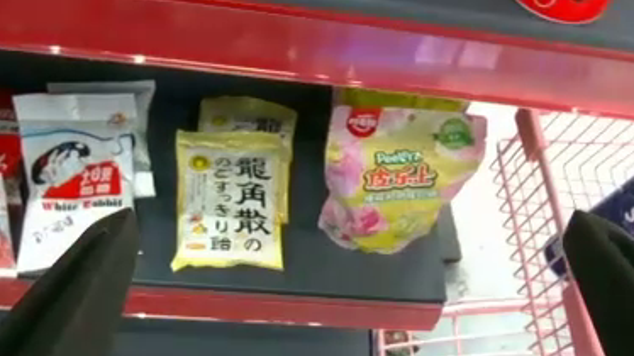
I'm about to grab the yellow packet at <231, 161>. How wide is it?
[a] 1.2 inches [b] 4.7 inches [c] 2.9 inches [d] 1.9 inches
[b] 4.7 inches
What is the distance between the camera and the yellow packet at <231, 161>?
[a] 93.2 inches [b] 171.1 inches [c] 27.6 inches [d] 50.7 inches
[c] 27.6 inches
